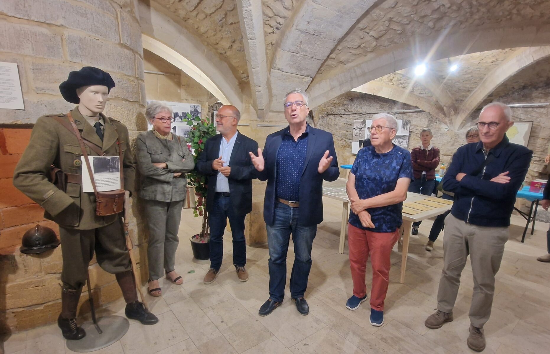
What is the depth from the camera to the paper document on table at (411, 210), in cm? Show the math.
Edge pixels: (402, 206), (422, 212)
Real span across the view ≈ 22.1 cm
Span in pixels = √((422 - 402)² + (212 - 206)²) = 21 px
Focal length ≈ 250 px
Depth = focal length × real span / span in pixels = 250 × 22.1 / 21 = 263.1 cm
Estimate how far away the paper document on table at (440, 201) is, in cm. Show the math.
Edge pixels: (426, 198), (452, 204)
Real span across the view ≈ 34.4 cm
Span in pixels = √((452 - 426)² + (204 - 198)²) = 27 px
Depth = focal length × real span / span in pixels = 250 × 34.4 / 27 = 318.5 cm
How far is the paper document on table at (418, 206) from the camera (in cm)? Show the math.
Edge pixels: (403, 205), (434, 208)
Real span across the view ≈ 37.2 cm
Span in pixels = √((434 - 403)² + (208 - 205)²) = 31 px
Depth = focal length × real span / span in pixels = 250 × 37.2 / 31 = 300.0 cm
